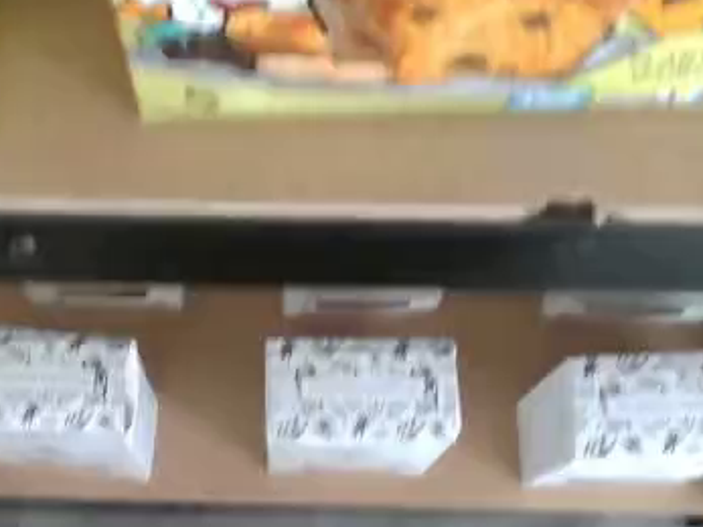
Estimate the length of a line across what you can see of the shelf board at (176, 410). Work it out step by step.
True size ≈ 15.1 cm
Edges: (175, 501), (179, 312)
Size in the image = √((179 − 175)² + (501 − 312)²) = 189 px
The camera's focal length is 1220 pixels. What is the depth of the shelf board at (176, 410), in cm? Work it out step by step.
Depth = focal length × true size / size in the image = 1220 × 15.1 / 189 = 97.5 cm
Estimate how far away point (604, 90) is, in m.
0.286
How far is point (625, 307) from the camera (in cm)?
92.5
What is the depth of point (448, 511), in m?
1.002
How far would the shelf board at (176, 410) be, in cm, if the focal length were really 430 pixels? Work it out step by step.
Depth = focal length × true size / size in the image = 430 × 15.1 / 189 = 34.4 cm
